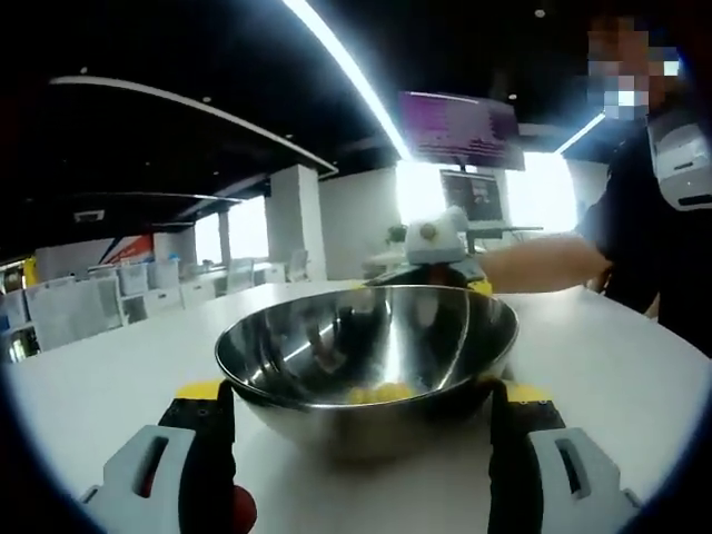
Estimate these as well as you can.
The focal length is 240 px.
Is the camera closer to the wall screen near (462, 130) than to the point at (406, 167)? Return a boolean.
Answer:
True
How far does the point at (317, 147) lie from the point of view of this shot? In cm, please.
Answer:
366.7
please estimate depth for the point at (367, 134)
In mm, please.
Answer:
3426
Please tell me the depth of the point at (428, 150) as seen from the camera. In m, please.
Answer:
0.808
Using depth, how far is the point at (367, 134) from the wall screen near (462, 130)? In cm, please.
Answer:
312.3
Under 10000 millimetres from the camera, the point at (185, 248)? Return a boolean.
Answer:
True
